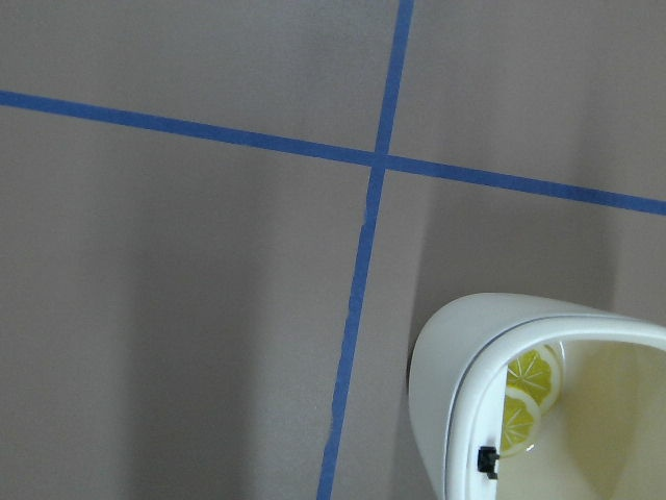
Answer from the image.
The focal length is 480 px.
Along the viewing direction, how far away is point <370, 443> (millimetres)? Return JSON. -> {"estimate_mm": 354}
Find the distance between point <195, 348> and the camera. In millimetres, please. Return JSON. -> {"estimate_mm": 346}
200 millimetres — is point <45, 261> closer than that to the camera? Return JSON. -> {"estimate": false}
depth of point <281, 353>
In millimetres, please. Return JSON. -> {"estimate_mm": 348}
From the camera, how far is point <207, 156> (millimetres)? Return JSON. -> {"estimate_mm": 340}
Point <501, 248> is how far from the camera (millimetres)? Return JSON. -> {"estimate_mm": 351}
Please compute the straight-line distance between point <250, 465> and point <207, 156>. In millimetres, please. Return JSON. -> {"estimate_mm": 225}
